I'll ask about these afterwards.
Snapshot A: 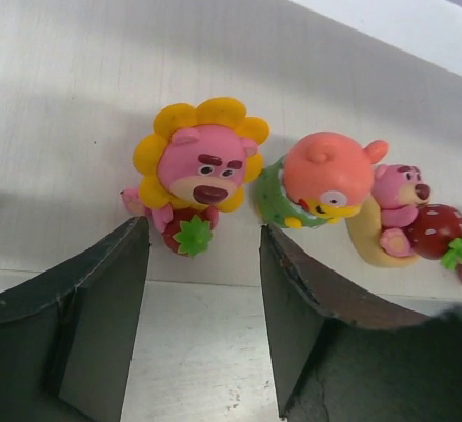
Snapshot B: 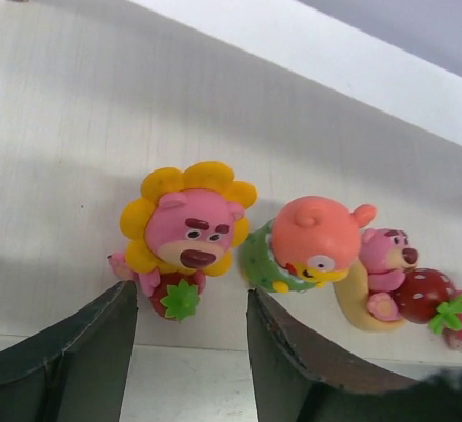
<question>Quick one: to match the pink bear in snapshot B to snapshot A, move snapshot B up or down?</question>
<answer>up</answer>
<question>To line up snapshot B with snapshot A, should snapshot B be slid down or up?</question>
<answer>up</answer>
